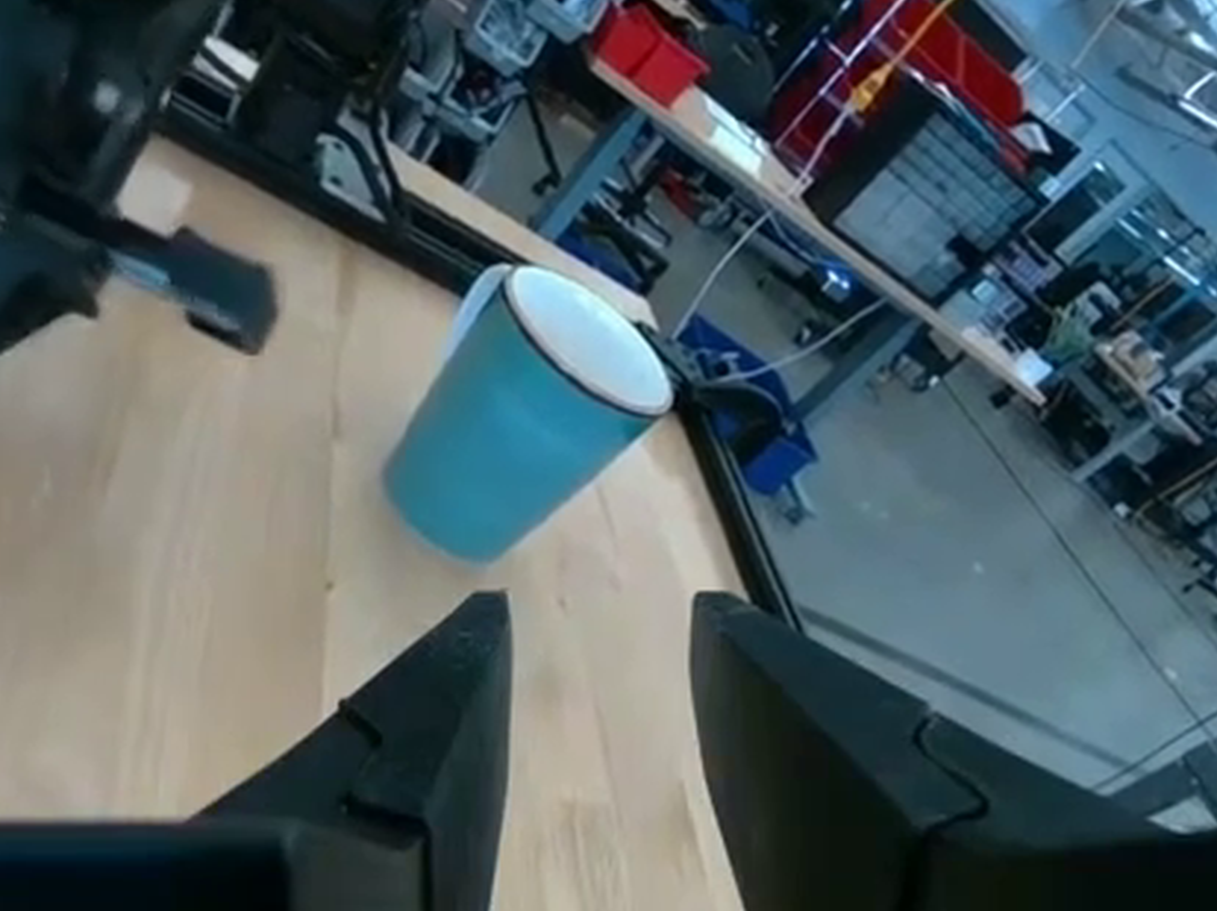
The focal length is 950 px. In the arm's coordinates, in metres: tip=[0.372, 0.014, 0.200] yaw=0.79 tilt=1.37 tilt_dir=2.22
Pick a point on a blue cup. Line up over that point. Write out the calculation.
Blue cup: pixel (548, 392)
Where the gripper would land: below the picture
Gap right in the picture ≈ 0.073 m
Gap up in the picture ≈ 0.258 m
Picture right, in the arm's axes = (cos(yaw), sin(yaw)) = (cos(0.79), sin(0.79)) = (0.704, 0.710)
Picture up, in the arm's axes = (-sin(yaw), cos(yaw)) = (-0.710, 0.704)
Move = gap right × picture right + gap up × picture up = 0.073 × (0.704, 0.710) + 0.258 × (-0.710, 0.704) = (-0.132, 0.233) m
New position = tip + move = (0.372, 0.014) + (-0.132, 0.233) = (0.240, 0.247) m
Distance to move = √((-0.132)² + 0.233²) = 0.268 m
Lined up before the move (within 0.02 m)? 0.268 ≥ 0.02, so no
